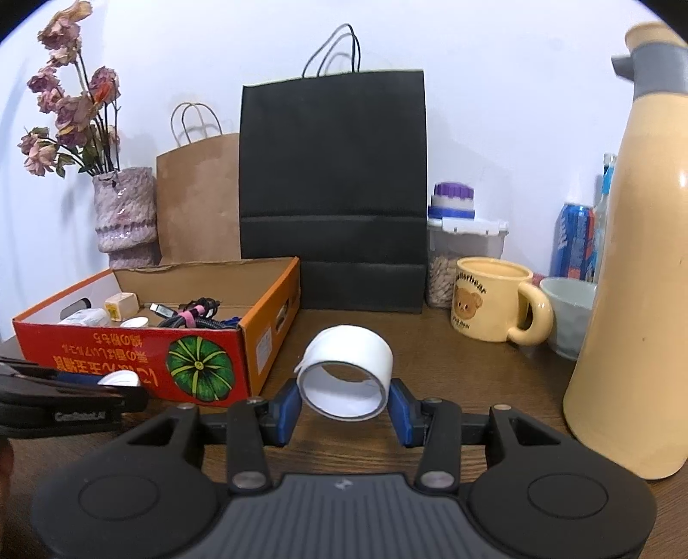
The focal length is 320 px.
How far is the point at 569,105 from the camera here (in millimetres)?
368

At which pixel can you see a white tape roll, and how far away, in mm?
(353, 348), 131 mm

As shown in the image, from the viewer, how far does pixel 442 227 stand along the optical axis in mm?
381

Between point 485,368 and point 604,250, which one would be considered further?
point 485,368

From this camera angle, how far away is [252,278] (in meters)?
0.427

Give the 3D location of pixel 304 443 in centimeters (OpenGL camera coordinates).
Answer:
(-2.8, -9.0, -20.4)

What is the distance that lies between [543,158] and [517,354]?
1.174 feet

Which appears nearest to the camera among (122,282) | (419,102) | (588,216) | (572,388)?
(572,388)

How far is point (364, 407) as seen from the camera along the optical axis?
0.464ft

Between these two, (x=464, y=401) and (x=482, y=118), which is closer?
(x=464, y=401)

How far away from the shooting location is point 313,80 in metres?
0.343

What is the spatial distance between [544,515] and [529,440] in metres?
0.038

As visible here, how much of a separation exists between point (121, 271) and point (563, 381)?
61.9cm

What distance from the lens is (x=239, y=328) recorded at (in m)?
0.213

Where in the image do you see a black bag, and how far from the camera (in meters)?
(333, 194), 0.390 meters

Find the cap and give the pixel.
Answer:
[119, 379]

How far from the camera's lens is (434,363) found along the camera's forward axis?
29.8 centimetres

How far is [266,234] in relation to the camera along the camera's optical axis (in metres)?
0.420

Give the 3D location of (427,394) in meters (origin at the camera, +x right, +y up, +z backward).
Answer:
(0.068, -0.069, -0.253)

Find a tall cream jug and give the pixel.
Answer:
(637,258)

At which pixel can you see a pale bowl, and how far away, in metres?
(568, 314), 0.265 metres

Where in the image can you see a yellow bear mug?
(495,305)

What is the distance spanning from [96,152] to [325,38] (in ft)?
1.514
